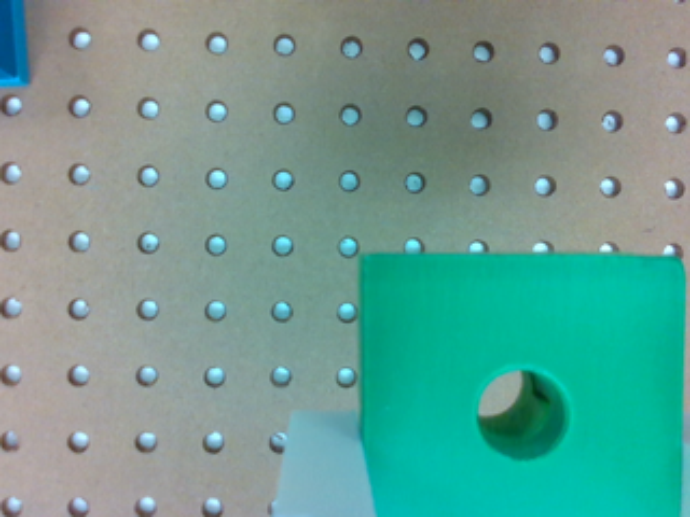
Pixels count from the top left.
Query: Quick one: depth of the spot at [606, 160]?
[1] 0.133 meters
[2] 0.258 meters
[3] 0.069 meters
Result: 2
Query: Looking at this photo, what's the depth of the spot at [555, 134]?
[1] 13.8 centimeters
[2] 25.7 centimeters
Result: 2
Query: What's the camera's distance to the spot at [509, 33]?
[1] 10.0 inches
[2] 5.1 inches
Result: 1
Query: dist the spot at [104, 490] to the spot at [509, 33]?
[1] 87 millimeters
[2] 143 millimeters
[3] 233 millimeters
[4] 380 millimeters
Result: 3
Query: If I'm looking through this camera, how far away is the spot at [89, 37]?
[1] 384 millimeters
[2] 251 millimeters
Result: 2
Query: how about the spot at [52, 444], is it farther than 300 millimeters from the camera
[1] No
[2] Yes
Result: 1
